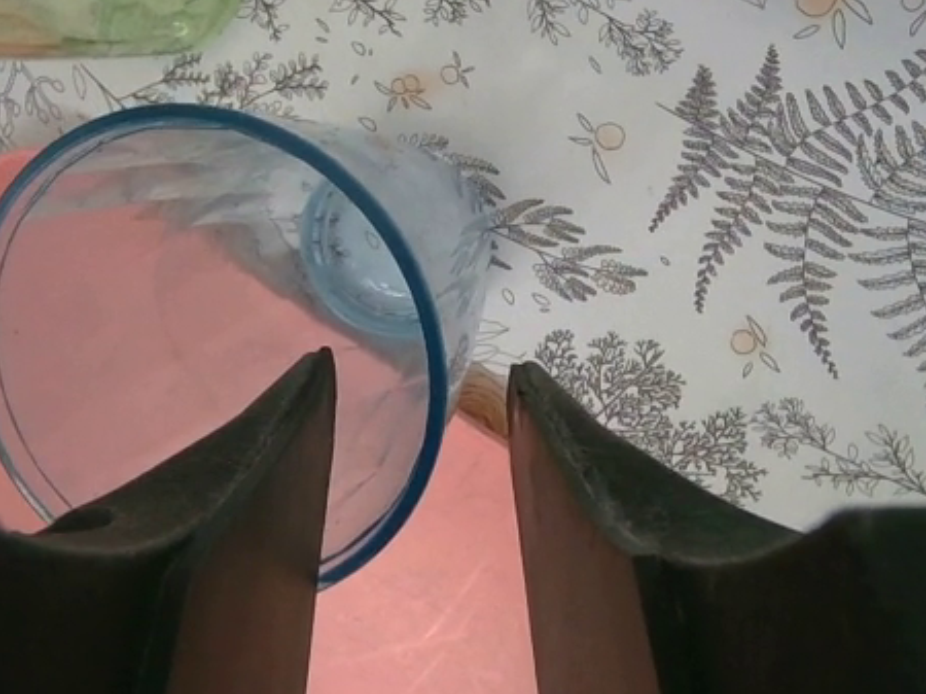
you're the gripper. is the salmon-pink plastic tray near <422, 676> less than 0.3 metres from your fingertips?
yep
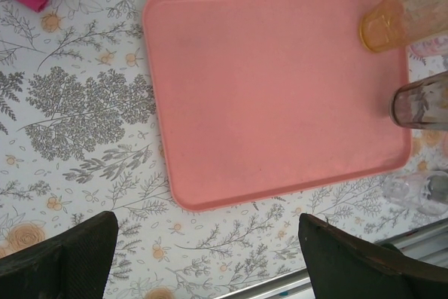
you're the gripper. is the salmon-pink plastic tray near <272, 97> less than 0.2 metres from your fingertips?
nope
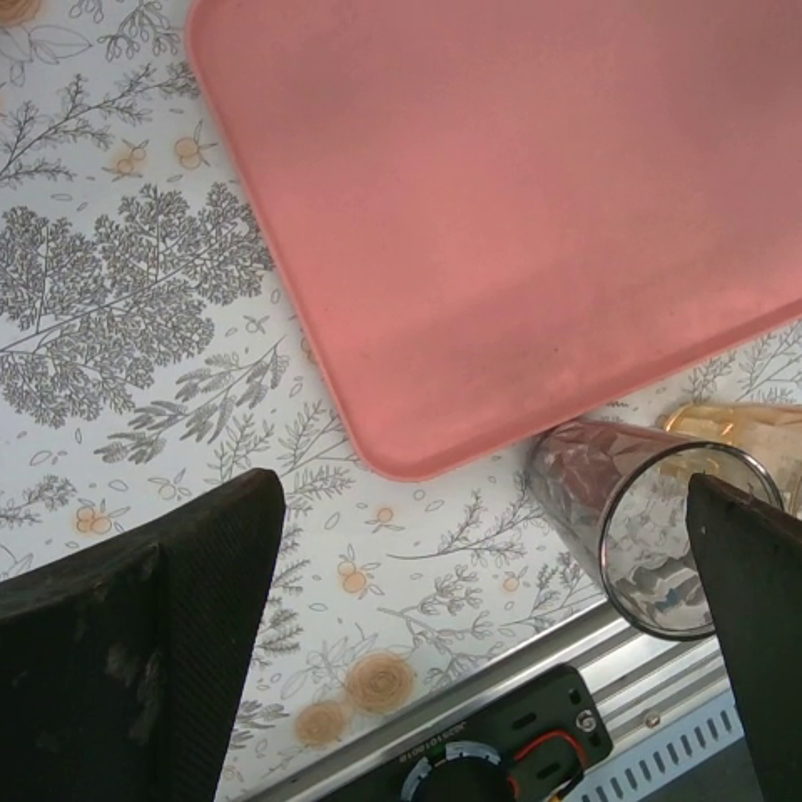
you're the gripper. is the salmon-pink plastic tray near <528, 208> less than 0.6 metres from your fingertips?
yep
